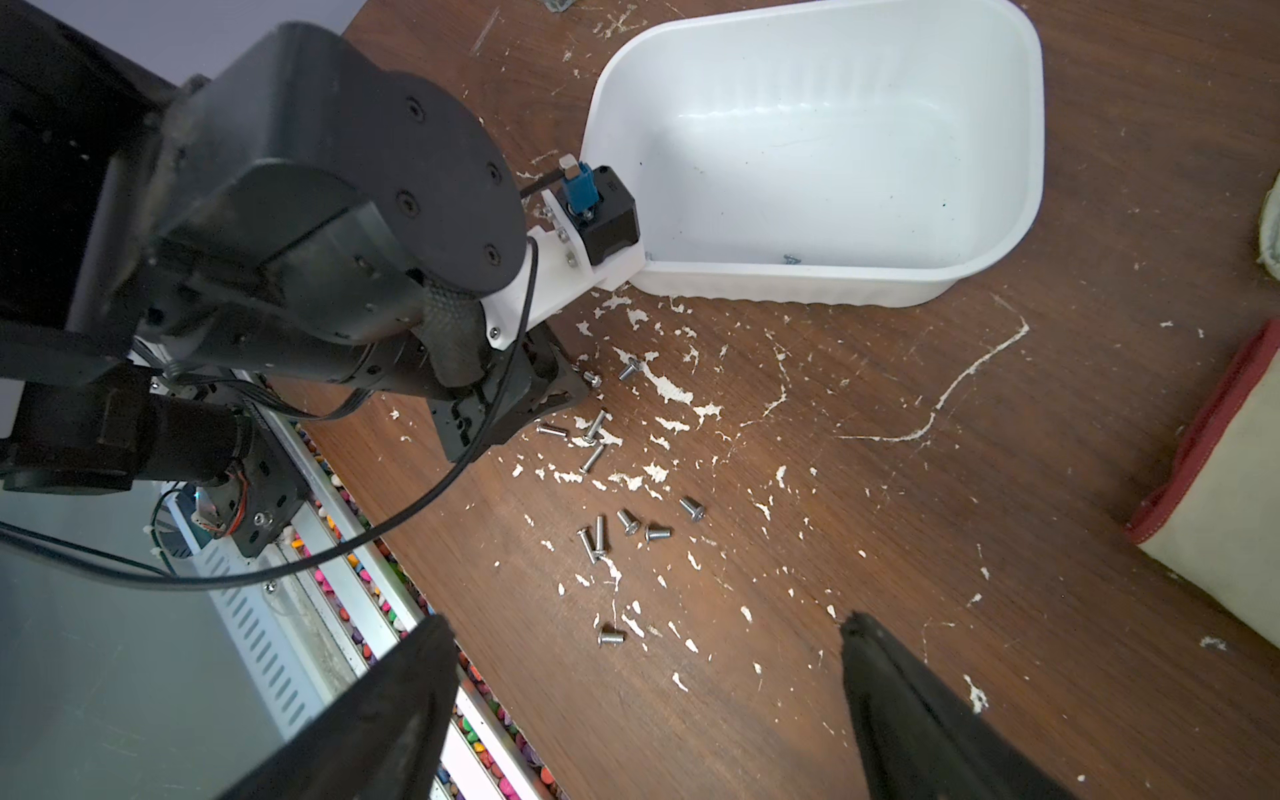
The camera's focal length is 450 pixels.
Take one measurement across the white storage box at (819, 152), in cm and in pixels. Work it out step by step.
Actual size ≈ 24.1 cm
Endpoints: (583, 152), (1043, 152)
Size in the image = 1043 - 583 = 460 px
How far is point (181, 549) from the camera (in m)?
0.371
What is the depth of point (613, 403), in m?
0.315
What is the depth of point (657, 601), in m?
0.280
